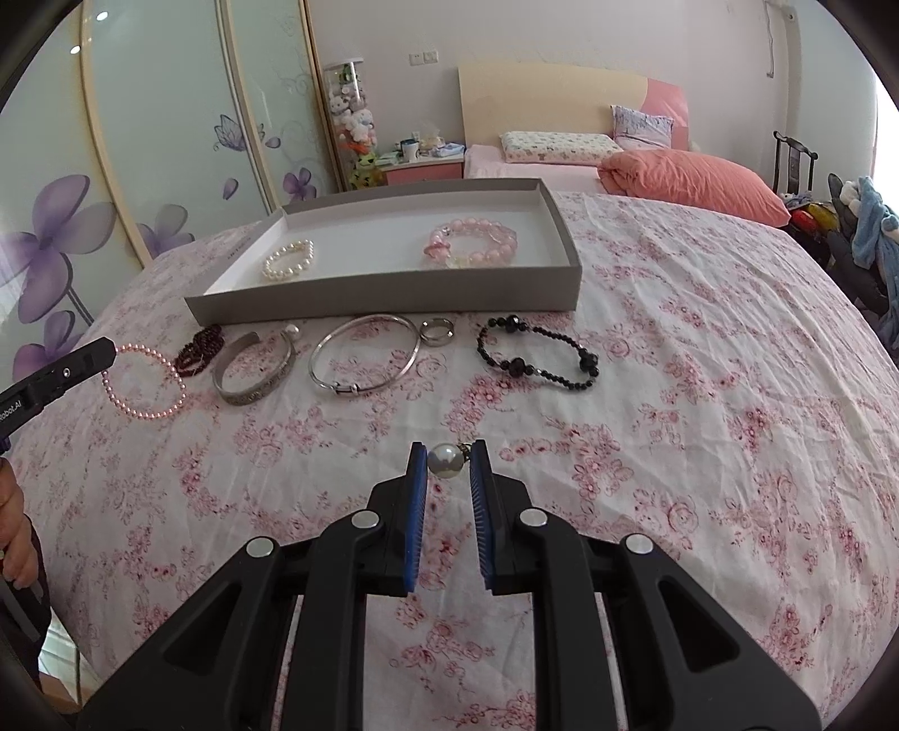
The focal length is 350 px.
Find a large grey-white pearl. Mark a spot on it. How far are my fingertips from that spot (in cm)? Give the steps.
Where the fingertips would meet: pixel (451, 460), depth: about 12.9 cm
Large grey-white pearl: pixel (444, 457), depth: about 11.9 cm
Ahead = object depth - fingertip depth = 11.9 - 12.9 = -1.0 cm
Right of the fingertips: about -0.2 cm
Down from the fingertips: about -0.4 cm
Distance = sqrt(ahead^2 + right^2 + down^2) = sqrt((-1.0)^2 + (-0.2)^2 + (-0.4)^2) = 1.1 cm
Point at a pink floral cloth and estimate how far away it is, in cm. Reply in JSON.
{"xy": [735, 430], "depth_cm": 13.9}
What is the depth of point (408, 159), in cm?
173.0
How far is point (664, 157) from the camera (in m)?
0.88
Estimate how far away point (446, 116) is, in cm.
175.6
